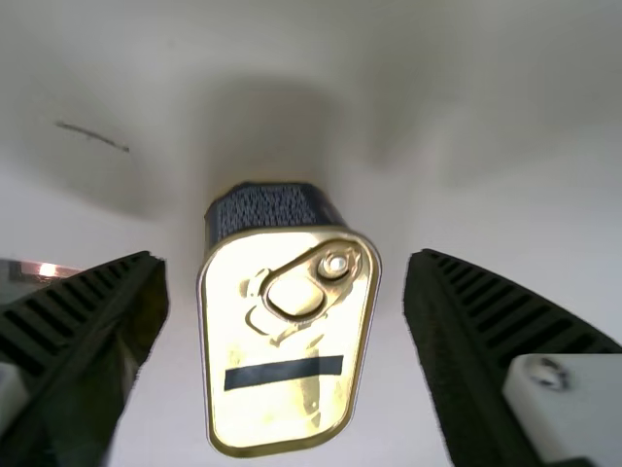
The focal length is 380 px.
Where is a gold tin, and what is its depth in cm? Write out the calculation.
Position in the image: (262, 341)
Edges: (199, 320), (370, 320)
Apparent size = 370 − 199 = 171 px
Real size ≈ 5.2 cm
Depth = focal length × real size ÷ apparent size = 380 × 5.2 ÷ 171 = 11.6 cm
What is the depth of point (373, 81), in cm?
13.4
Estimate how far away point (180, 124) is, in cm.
12.8
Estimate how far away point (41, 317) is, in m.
0.08
